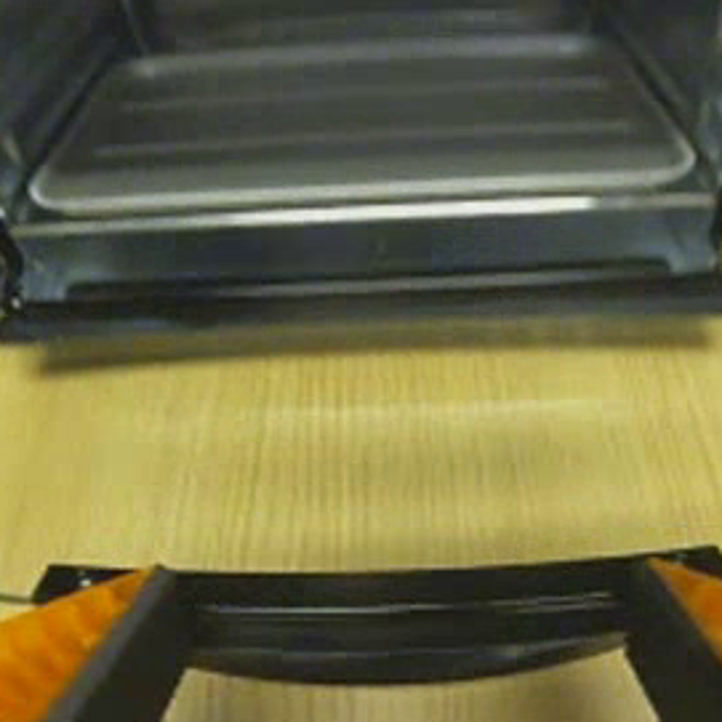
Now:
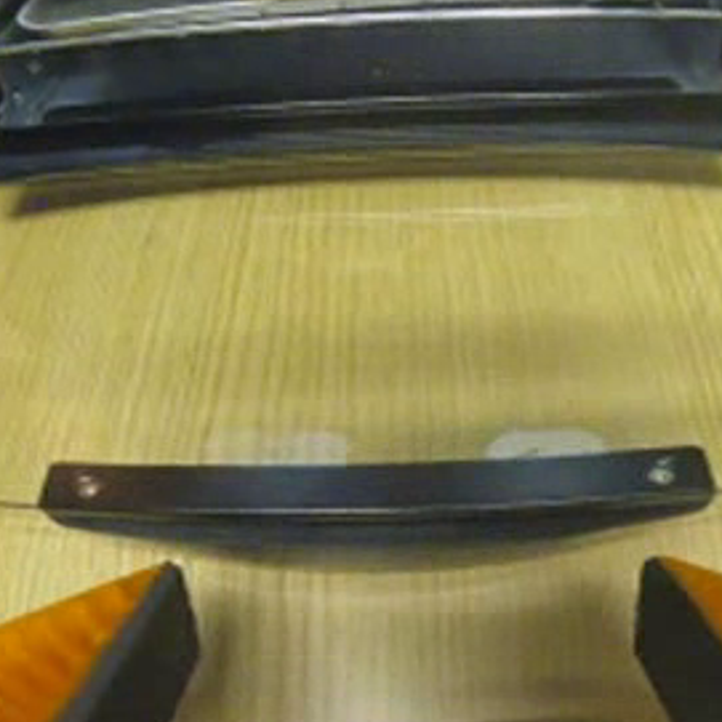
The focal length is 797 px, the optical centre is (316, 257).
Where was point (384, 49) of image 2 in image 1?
[389, 240]
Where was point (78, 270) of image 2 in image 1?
[103, 428]
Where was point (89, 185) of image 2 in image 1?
[109, 350]
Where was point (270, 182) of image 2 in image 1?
[282, 356]
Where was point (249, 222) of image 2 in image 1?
[264, 397]
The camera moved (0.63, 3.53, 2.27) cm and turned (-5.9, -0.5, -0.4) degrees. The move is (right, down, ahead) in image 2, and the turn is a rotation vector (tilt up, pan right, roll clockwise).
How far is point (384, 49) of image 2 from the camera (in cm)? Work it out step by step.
In image 1: (389, 240)
Lens distortion: too large to triangulate
Estimated depth ≈ 27.7 cm
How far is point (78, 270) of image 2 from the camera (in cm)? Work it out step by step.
In image 1: (103, 428)
Lens distortion: too large to triangulate
Estimated depth ≈ 27.0 cm
